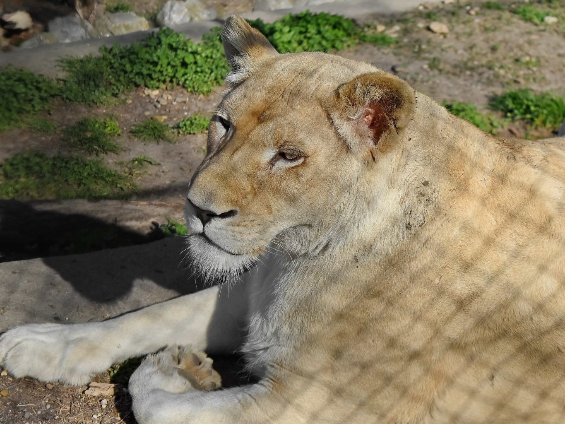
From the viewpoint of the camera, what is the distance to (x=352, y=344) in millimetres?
2826

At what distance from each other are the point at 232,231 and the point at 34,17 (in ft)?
18.5

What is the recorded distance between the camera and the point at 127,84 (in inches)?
259

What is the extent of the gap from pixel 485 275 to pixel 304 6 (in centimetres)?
666

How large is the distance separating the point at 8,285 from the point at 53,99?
9.00ft

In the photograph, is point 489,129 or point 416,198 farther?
point 489,129

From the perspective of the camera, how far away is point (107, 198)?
5.05 meters

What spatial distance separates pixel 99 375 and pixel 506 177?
2.36 m

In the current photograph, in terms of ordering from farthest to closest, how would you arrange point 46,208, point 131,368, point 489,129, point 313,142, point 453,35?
point 453,35 > point 489,129 > point 46,208 > point 131,368 > point 313,142

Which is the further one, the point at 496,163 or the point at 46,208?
the point at 46,208

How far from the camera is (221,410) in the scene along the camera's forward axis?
116 inches

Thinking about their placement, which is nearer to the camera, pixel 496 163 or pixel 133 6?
pixel 496 163

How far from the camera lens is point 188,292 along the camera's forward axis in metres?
4.20

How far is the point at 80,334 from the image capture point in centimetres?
349

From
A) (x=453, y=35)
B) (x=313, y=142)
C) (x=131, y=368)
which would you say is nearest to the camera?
(x=313, y=142)

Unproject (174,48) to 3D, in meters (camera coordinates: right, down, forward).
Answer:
(-1.15, -1.74, 6.83)

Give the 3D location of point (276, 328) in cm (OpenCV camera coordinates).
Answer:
(-3, 55, 301)

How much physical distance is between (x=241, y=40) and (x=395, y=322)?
152 centimetres

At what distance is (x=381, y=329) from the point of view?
2.82 meters

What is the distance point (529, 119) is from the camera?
6.53 metres

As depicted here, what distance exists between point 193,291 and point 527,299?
2200 millimetres

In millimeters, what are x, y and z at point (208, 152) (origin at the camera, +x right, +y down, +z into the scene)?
(-334, -270, 2907)

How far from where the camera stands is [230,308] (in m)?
3.71
